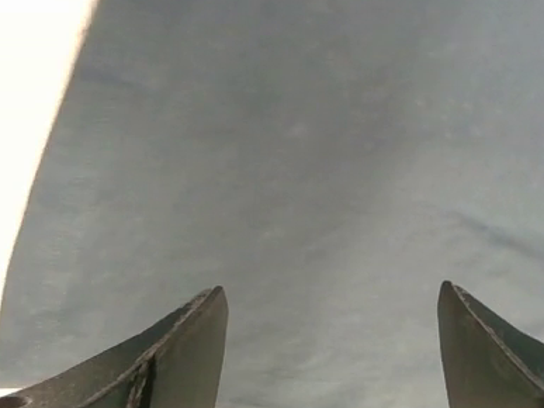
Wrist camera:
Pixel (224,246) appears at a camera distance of 9.1 in.
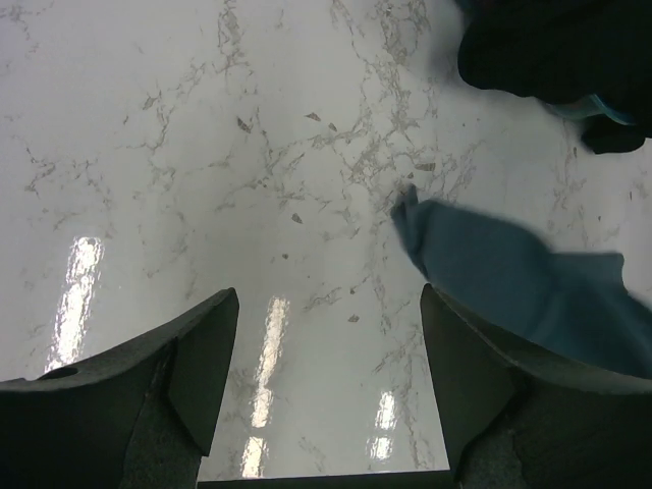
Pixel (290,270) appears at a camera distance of 13.4 in.
